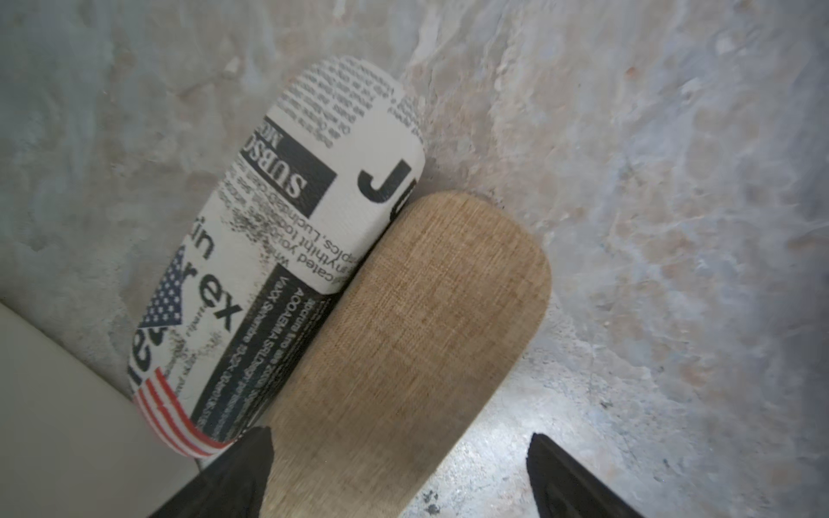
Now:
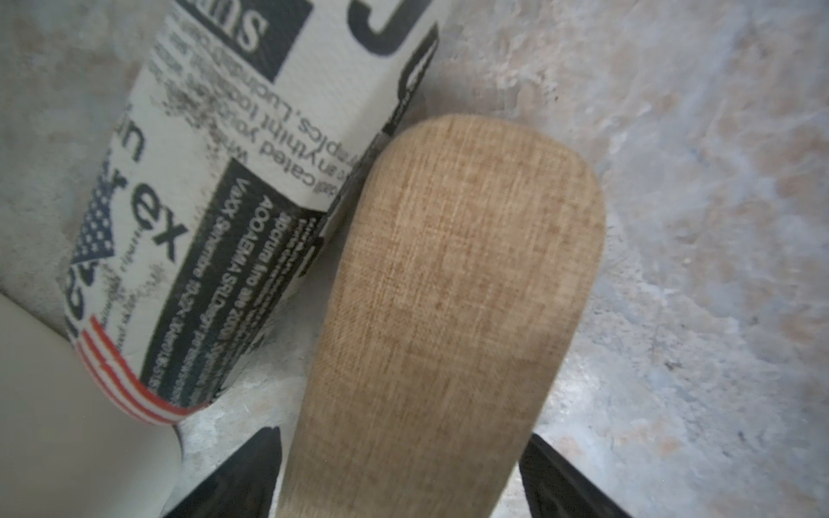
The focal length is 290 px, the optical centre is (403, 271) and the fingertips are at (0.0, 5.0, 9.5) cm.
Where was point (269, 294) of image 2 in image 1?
[293, 352]
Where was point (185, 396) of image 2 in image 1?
[223, 433]
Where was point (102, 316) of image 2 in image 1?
[166, 368]
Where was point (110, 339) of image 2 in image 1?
[170, 387]
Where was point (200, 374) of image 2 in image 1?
[238, 414]
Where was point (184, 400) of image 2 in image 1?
[221, 436]
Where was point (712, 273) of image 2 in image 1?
[626, 332]
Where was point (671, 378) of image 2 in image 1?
[606, 415]
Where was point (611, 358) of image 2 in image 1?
[559, 399]
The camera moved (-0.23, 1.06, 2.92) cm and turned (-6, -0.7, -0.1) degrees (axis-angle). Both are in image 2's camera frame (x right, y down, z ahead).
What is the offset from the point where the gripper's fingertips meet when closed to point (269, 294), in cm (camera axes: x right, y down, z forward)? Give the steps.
Same point in image 1: (293, 352)
Lens distortion: small
Without the rotation = (293, 352) rotated by (6, 0.7, 0.1) degrees = (299, 320)
Parallax in x = 299 - 269 = 30 px
Pixels from centre = 299 - 403 = -104 px
Depth = (focal length * move right - pixels from centre * move ahead) / parallax = (290 * (-0.23) - (-104) * 2.92) / 30 = (-66.7 - (-303.68)) / 30 = 236.98 / 30 = 7.9 cm
Right of the camera = (x - centre x) * depth / focal length = (269 - 403) * 7.9 / 290 = -3.7 cm
Down from the camera = (y - centre y) * depth / focal length = (294 - 271) * 7.9 / 290 = 0.6 cm
Offset = (right, down, depth) - fingertips = (-3.7, 0.6, 7.9) - (0.0, 5.0, 9.5) = (-3.7, -4.4, -1.6) cm
Between the fingers? no
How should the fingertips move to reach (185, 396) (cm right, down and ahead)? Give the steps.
Same point in image 1: (223, 433)
Lens distortion: small
Without the rotation = (223, 433) rotated by (6, 0.7, 0.1) degrees = (236, 394)
Parallax in x = 236 - 185 = 51 px
Pixels from centre = 236 - 403 = -167 px
Depth = (focal length * move right - pixels from centre * move ahead) / parallax = (290 * (-0.23) - (-167) * 2.92) / 51 = (-66.7 - (-487.64)) / 51 = 420.94 / 51 = 8.3 cm
Right of the camera ~ -6.2 cm
Down from the camera ~ 3.3 cm
Offset = (right, down, depth) - fingertips = (-6.2, 3.3, 8.3) - (0.0, 5.0, 9.5) = (-6.2, -1.7, -1.2) cm
Between the fingers? no
